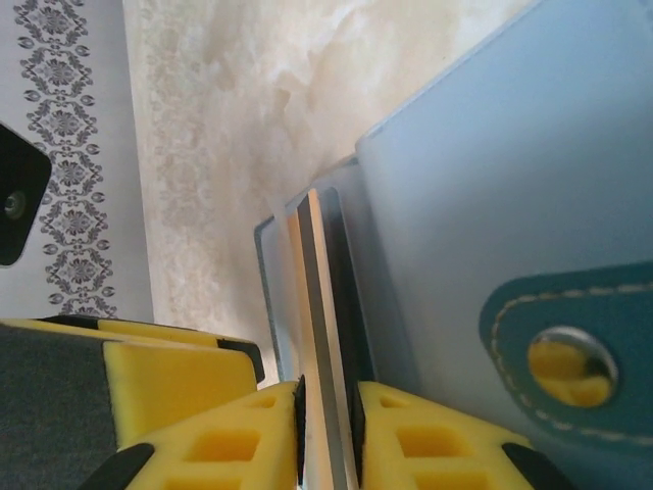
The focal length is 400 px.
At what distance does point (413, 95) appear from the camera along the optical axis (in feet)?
0.296

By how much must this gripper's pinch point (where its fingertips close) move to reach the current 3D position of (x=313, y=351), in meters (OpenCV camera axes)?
(-0.004, -0.011, 0.004)

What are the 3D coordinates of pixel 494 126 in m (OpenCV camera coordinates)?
(0.028, -0.020, 0.066)

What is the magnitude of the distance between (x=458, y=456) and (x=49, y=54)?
596 millimetres

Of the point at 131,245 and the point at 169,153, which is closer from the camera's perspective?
the point at 169,153

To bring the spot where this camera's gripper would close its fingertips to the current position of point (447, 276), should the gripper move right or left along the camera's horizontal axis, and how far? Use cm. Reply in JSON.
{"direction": "right", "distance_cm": 2.2}

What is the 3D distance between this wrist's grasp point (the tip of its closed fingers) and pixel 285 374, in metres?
0.070

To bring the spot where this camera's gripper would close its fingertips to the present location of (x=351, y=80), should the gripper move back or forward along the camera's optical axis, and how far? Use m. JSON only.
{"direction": "forward", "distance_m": 0.020}

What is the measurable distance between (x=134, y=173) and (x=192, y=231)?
296 millimetres

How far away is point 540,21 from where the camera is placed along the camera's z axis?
6.2 centimetres

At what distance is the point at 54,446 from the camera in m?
0.079

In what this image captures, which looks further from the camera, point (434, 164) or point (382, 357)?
point (382, 357)

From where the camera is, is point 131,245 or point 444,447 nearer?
point 444,447

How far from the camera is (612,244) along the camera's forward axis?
0.053m

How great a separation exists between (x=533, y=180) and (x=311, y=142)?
86 mm

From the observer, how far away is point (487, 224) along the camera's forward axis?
0.068 m

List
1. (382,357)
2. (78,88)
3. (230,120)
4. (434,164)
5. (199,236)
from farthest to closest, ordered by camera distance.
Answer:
(78,88)
(199,236)
(230,120)
(382,357)
(434,164)

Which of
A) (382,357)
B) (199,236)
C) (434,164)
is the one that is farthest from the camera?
(199,236)

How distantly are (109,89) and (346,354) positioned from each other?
21.21 inches

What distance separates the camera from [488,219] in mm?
68

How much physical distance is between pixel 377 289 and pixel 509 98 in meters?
0.051

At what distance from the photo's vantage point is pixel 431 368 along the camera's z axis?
82mm

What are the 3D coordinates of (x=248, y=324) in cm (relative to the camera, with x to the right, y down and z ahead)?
(-4.0, 3.8, 20.4)

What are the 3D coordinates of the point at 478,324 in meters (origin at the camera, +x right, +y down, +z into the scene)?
(0.027, 0.013, 0.071)

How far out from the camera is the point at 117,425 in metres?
0.082

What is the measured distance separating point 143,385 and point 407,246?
6.4 cm

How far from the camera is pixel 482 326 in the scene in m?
0.070
